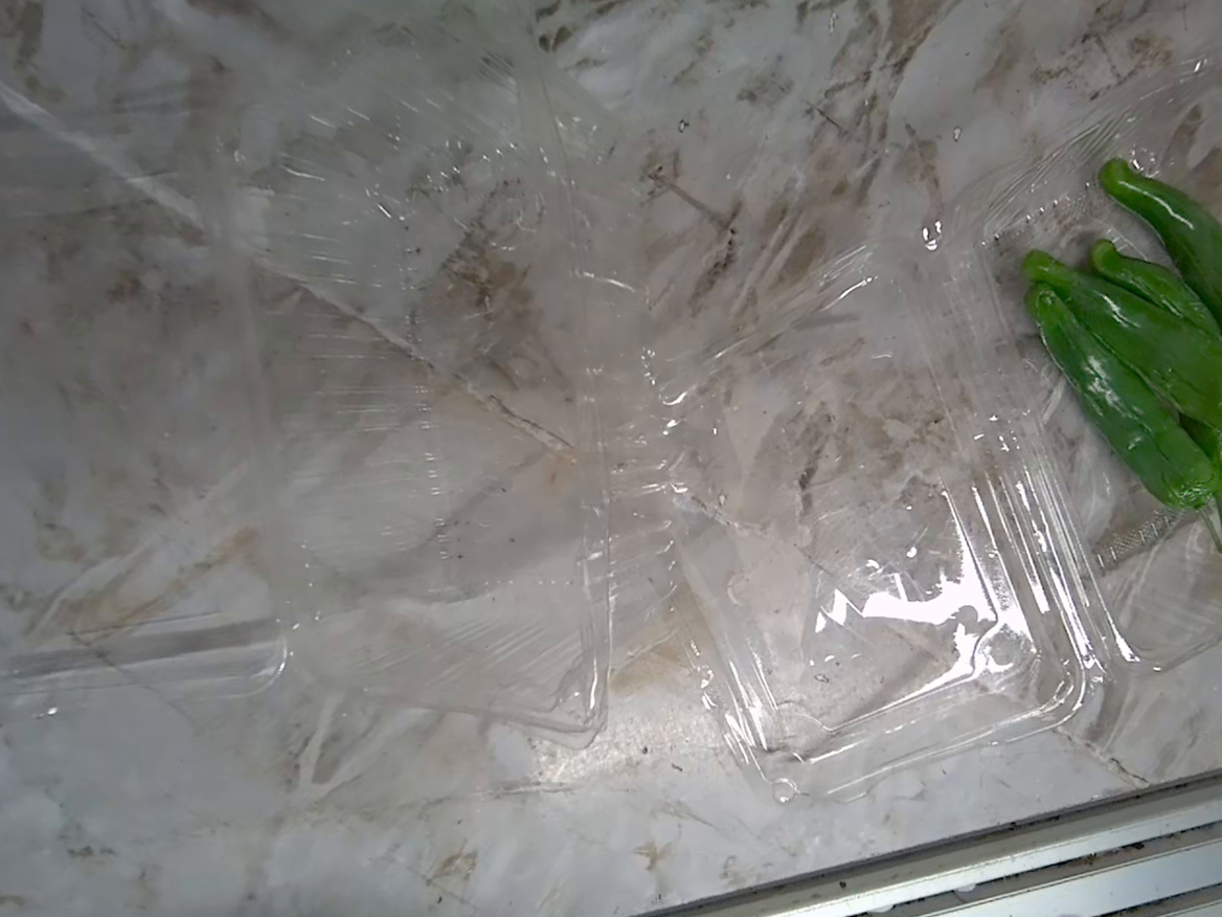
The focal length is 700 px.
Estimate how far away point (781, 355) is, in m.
0.270
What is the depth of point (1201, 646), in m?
0.308
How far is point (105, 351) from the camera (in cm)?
24.5
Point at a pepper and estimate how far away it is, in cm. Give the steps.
Pixel: (1131, 417)
Edge pixels: (1027, 295), (1204, 504)
Span in the image = √((1204 - 1027)² + (504 - 295)²) = 274 px
Physical span ≈ 10.3 cm
Distance = focal length · physical span / span in the image = 700 · 10.3 / 274 = 26.3 cm
